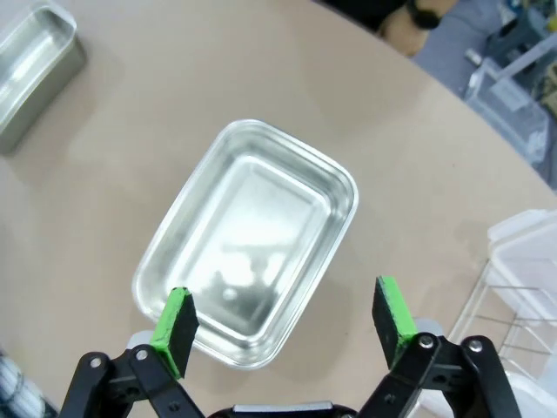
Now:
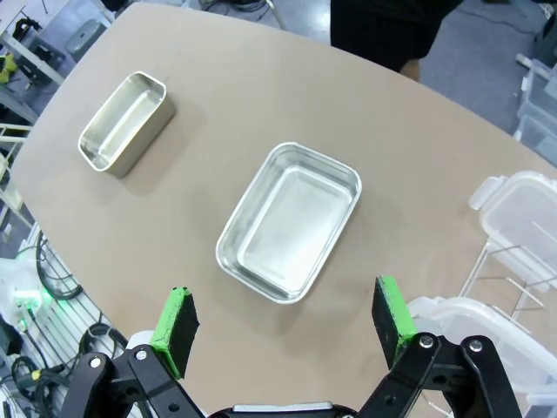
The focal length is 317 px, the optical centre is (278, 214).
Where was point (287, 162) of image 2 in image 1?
[241, 147]
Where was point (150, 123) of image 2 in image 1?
[48, 76]
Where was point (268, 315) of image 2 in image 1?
[212, 367]
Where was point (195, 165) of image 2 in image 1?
[104, 140]
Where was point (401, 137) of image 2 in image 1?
[396, 129]
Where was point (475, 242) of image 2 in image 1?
[472, 271]
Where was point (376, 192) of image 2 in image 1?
[363, 201]
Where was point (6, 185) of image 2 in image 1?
out of view
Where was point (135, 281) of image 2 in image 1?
[25, 308]
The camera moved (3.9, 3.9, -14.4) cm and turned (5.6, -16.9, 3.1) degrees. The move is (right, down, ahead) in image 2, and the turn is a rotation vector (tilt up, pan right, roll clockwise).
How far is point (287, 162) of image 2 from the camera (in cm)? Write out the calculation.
In image 1: (241, 147)
Lens distortion: small
With the camera's turn undone = (241, 147) rotated by (-5.6, 16.9, -3.1) degrees = (332, 178)
Parallax in x = 332 − 287 = 45 px
Pixels from centre = 332 − 278 = 54 px
Depth = (focal length × move right − pixels from centre × move ahead) ÷ parallax = (317 × 3.9 − 54 × (-14.4)) ÷ 45 = (1236.3 − (-777.6)) ÷ 45 = 2013.9 ÷ 45 = 44.8 cm
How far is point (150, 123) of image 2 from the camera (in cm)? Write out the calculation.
In image 1: (48, 76)
Lens distortion: too large to triangulate
Depth by eye ≈ 48.5 cm
